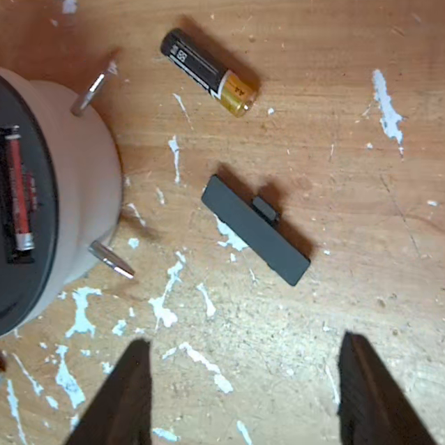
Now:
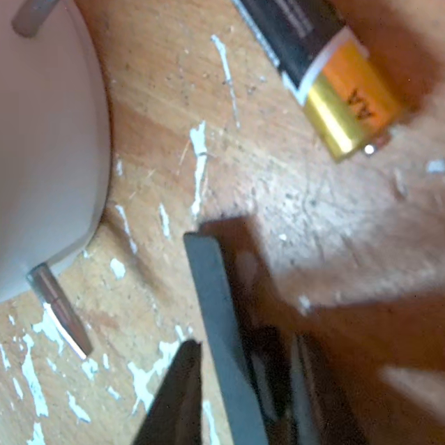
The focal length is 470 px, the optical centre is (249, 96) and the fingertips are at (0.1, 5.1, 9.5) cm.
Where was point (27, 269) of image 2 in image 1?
[89, 246]
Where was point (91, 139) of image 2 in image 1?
[113, 168]
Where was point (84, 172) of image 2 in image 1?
[113, 187]
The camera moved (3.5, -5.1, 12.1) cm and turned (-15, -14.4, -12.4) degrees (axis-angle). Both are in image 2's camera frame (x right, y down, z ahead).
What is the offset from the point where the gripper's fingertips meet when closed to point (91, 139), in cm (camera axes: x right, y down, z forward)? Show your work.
In image 1: (113, 168)
Lens distortion: small
Corrected for the turn = (113, 168) rotated by (15, 14.4, 12.4) degrees = (236, 27)
Shift in x = 236 − 91 = 145 px
Pixels from centre = 236 − 249 = -13 px
Depth = (focal length × move right − pixels from centre × move ahead) ÷ shift = (470 × 3.5 − (-13) × 12.1) ÷ 145 = (1645 − (-157.3)) ÷ 145 = 1802.3 ÷ 145 = 12.4 cm
Right of the camera = (x − centre x) × depth ÷ focal length = (91 − 249) × 12.4 ÷ 470 = -4.2 cm
Down from the camera = (y − centre y) × depth ÷ focal length = (139 − 96) × 12.4 ÷ 470 = 1.1 cm
From the fingertips = (right, down, depth) − fingertips = (-4.2, 1.1, 12.4) − (0.1, 5.1, 9.5) = (-4.3, -4.0, 2.9) cm
Is that point where the fingertips would close? no
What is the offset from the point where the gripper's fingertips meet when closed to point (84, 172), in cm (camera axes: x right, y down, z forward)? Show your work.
In image 1: (113, 187)
Lens distortion: small
Corrected for the turn = (113, 187) rotated by (15, 14.4, 12.4) degrees = (233, 45)
Shift in x = 233 − 84 = 149 px
Pixels from centre = 233 − 249 = -16 px
Depth = (focal length × move right − pixels from centre × move ahead) ÷ shift = (470 × 3.5 − (-16) × 12.1) ÷ 149 = (1645 − (-193.6)) ÷ 149 = 1838.6 ÷ 149 = 12.3 cm
Right of the camera ≈ -4.3 cm
Down from the camera ≈ 1.8 cm
From the fingertips = (right, down, depth) − fingertips = (-4.3, 1.8, 12.3) − (0.1, 5.1, 9.5) = (-4.4, -3.3, 2.8) cm
Is that point where the fingertips would close? no
